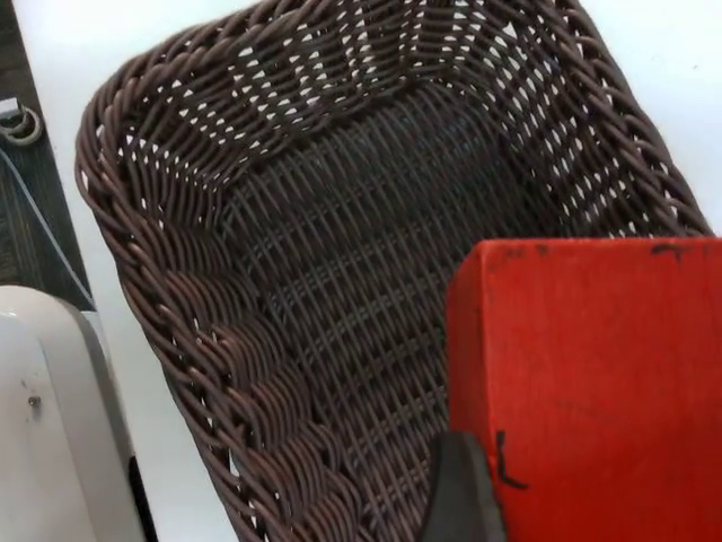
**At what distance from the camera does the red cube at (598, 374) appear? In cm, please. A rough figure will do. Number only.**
11

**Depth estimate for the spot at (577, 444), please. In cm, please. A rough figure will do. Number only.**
10

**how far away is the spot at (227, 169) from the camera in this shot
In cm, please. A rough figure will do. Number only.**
29

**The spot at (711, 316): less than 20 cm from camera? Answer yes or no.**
Yes.

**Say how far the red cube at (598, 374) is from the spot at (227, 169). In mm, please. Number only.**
219

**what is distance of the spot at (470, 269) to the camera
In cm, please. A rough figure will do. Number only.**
12

